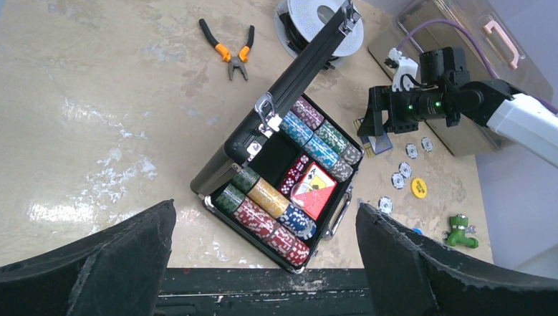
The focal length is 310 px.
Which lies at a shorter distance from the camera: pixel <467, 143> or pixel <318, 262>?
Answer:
pixel <318, 262>
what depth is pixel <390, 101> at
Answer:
60.5cm
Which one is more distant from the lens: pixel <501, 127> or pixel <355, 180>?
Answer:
pixel <355, 180>
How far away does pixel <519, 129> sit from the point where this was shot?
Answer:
43.4cm
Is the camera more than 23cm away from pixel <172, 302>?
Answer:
yes
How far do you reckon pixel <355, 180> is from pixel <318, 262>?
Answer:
19.5cm
